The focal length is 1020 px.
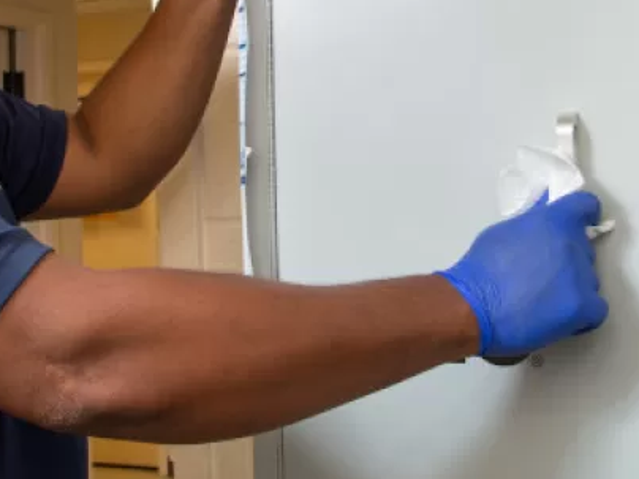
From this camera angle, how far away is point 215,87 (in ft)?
4.92

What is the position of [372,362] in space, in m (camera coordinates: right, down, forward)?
(0.05, 0.11, 0.94)

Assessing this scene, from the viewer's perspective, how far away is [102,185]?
4.63 feet

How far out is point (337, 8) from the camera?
1118 mm

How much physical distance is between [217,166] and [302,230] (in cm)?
39

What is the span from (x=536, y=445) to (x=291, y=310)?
33cm

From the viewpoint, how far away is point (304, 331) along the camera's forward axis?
0.92 metres

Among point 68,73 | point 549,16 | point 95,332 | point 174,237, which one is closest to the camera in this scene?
point 95,332

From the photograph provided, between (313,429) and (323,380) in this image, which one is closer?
(323,380)

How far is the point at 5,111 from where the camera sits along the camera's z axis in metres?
1.38

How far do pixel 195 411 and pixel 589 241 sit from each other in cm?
43

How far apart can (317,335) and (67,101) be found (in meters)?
3.96

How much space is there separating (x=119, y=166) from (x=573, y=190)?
2.17ft

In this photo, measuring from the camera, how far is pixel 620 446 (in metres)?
1.04

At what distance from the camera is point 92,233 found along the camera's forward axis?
6.55 meters

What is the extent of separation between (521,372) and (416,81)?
1.08 ft

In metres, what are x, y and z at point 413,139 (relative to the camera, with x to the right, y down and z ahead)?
(0.10, -0.11, 1.10)

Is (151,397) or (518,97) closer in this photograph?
(151,397)

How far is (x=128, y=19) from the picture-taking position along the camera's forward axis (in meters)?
6.46

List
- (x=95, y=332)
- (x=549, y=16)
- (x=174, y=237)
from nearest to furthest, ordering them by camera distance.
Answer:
(x=95, y=332)
(x=549, y=16)
(x=174, y=237)

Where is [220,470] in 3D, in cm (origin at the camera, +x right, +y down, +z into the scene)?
(-15, 34, 153)

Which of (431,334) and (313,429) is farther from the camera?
(313,429)

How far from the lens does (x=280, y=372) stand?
0.91 m
